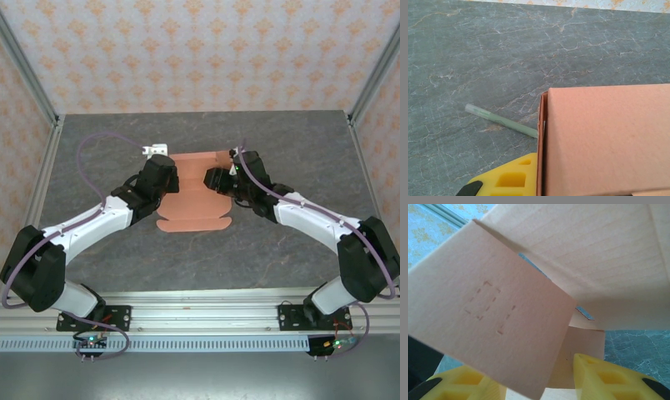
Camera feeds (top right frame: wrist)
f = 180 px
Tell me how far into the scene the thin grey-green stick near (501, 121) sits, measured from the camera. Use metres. 0.266 m
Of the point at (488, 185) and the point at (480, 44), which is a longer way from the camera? the point at (480, 44)
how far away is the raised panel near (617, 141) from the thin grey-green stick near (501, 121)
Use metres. 0.233 m
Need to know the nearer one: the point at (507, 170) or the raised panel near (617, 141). the raised panel near (617, 141)
